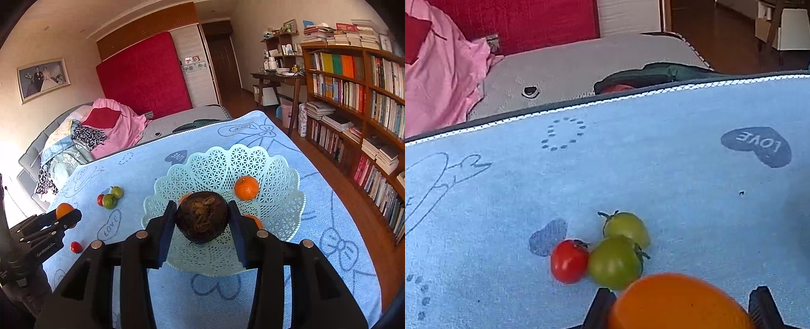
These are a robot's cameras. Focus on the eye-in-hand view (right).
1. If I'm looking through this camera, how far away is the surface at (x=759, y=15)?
278.8 cm.
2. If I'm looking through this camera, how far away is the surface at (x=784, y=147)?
34.1 cm.
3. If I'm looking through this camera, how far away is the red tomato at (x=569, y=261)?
24.2 cm.
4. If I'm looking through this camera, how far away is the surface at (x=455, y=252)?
28.6 cm.
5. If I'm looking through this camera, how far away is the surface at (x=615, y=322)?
9.9 cm.
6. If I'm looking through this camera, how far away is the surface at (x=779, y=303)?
21.0 cm.
